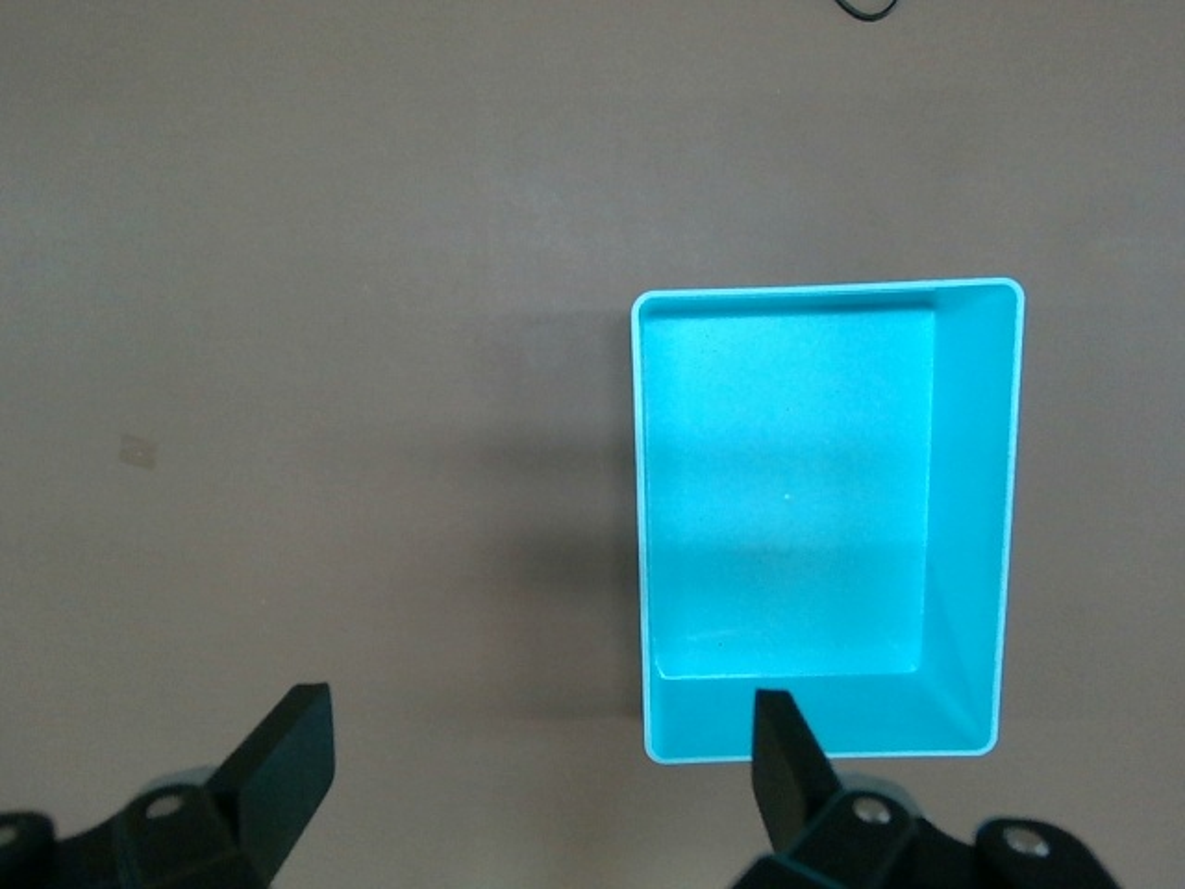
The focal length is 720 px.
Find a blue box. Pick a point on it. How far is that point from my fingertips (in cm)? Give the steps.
Where the fingertips would meet: pixel (549, 708), depth ≈ 16.4 cm
Blue box: pixel (972, 558), depth ≈ 49.5 cm
Ahead = object depth - fingertip depth = 49.5 - 16.4 = 33.1 cm
Right of the fingertips ≈ 27.2 cm
Down from the fingertips ≈ 1.7 cm
Total distance = √(ahead² + right² + down²) = √(33.1² + 27.2² + 1.7²) = 42.9 cm
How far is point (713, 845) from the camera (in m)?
0.614
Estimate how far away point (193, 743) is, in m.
0.611
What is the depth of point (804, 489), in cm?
56.0
